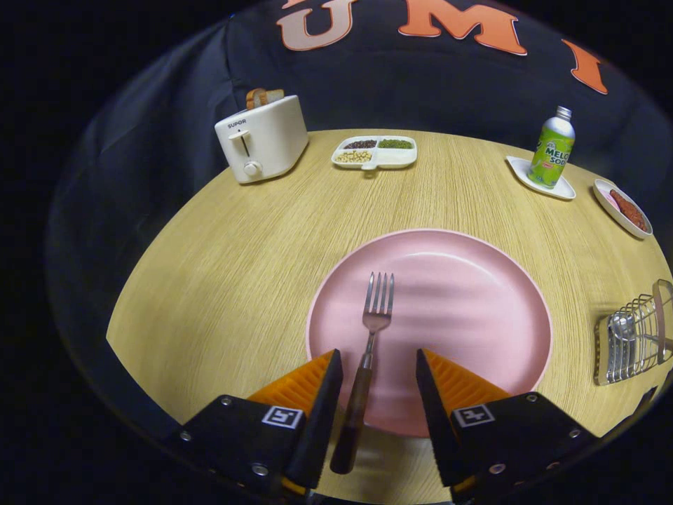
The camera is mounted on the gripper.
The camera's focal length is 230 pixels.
**Question:** The surface at x=493, y=308 from the surface at x=299, y=416, distance?
**Answer:** Straight line: 7.2 inches.

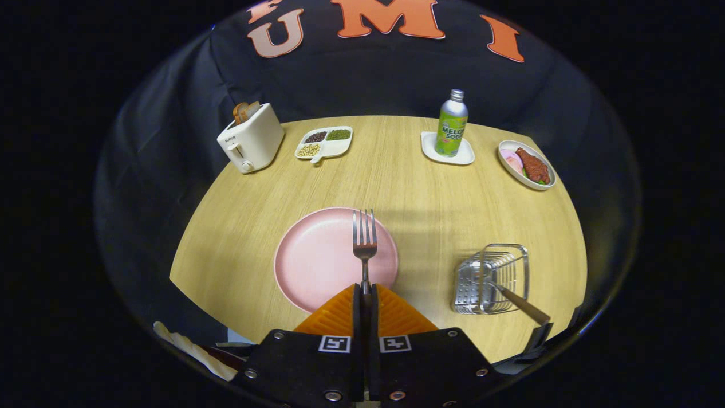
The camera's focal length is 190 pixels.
**Question:** The surface at x=402, y=289 from the surface at x=444, y=182, distance?
**Answer:** Straight line: 10.2 inches.

